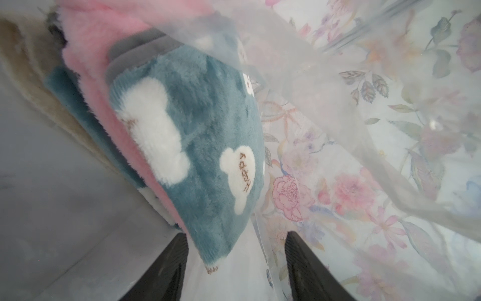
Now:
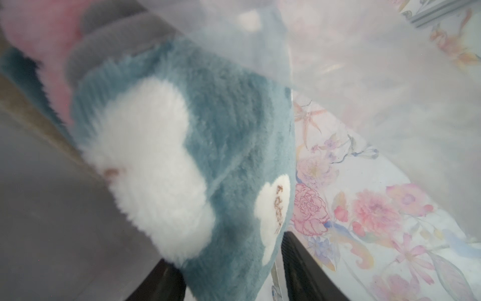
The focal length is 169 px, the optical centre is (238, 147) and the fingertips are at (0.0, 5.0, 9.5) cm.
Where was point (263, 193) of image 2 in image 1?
[227, 154]
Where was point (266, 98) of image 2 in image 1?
[218, 88]
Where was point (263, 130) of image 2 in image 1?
[219, 109]
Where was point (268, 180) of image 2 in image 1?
[230, 146]
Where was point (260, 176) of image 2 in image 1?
[222, 141]
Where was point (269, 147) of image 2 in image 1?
[228, 123]
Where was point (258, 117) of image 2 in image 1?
[213, 100]
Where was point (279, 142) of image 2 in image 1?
[237, 120]
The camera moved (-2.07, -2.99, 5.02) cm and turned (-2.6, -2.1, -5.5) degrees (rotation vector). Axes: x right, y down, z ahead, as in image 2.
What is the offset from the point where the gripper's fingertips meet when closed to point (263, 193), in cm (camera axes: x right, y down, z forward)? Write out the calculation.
Same point in image 1: (227, 154)
Lens distortion: small
Without the rotation = (227, 154) rotated by (2.6, 2.1, 5.5) degrees = (233, 146)
Disparity in y = 146 - 193 = -47 px
Pixels from centre = 146 - 147 = -1 px
Depth = (focal length * move down - pixels from centre * move ahead) / disparity = (169 * (-2.99) - (-1) * 5.02) / (-47) = (-505.31 - (-5.02)) / (-47) = -500.29 / (-47) = 10.6 cm
Right of the camera: about 1.6 cm
Down from the camera: about 2.7 cm
Offset = (right, down, depth) - fingertips = (1.6, 2.7, 10.6) - (0.0, 5.0, 9.5) = (1.6, -2.3, 1.1) cm
If I closed now, would that point be between the fingertips? no
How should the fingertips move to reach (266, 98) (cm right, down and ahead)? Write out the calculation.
Same point in image 1: (218, 88)
Lens distortion: small
Without the rotation = (218, 88) rotated by (2.6, 2.1, 5.5) degrees = (230, 78)
Disparity in x = 230 - 266 = -36 px
Pixels from centre = 230 - 238 = -8 px
Depth = (focal length * move right - pixels from centre * move ahead) / disparity = (169 * (-2.07) - (-8) * 5.02) / (-36) = (-349.83 - (-40.16)) / (-36) = -309.67 / (-36) = 8.6 cm
Right of the camera: about 1.4 cm
Down from the camera: about -2.3 cm
Offset = (right, down, depth) - fingertips = (1.4, -2.3, 8.6) - (0.0, 5.0, 9.5) = (1.4, -7.3, -0.9) cm
If I closed now, would that point be between the fingertips? no
